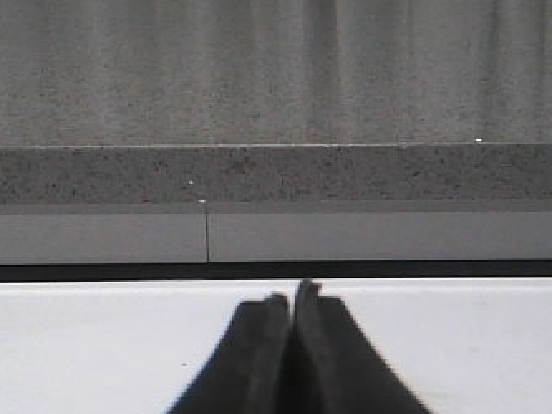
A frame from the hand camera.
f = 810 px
Tell me how far into the scene the point at 141,111 sits, measured from the camera. No need to be exact.
Answer:
Close to 23 inches.
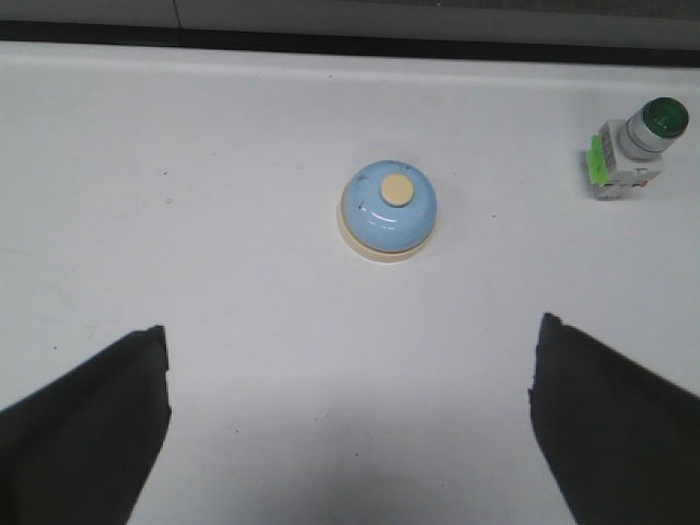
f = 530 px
Tell me how far into the scene the point at 669,441 sits, measured from the camera. No need to be exact.
Answer:
Close to 3 inches.
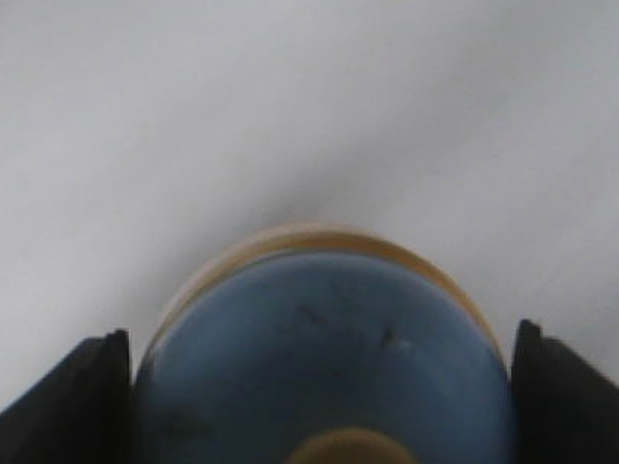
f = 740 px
Tell me how far into the scene the point at 448,12 sits, measured from the camera. No need to be exact.
Answer:
Close to 9 inches.
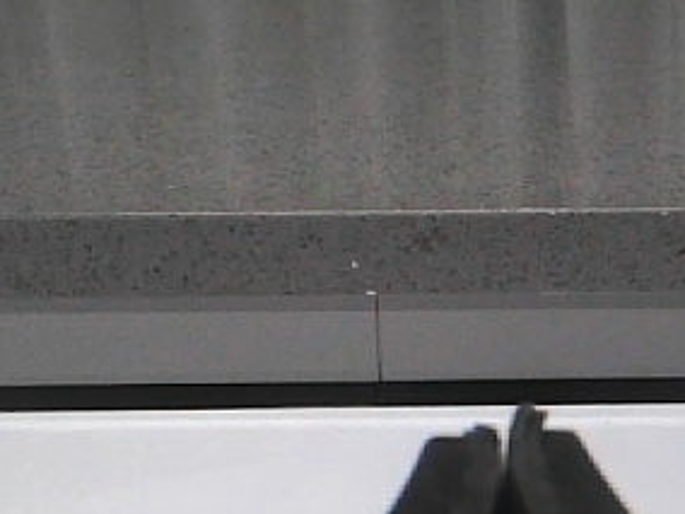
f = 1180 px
Tell me how far into the scene the point at 375,430 sits, measured from the camera. No need to be exact.
Answer:
Close to 21 inches.
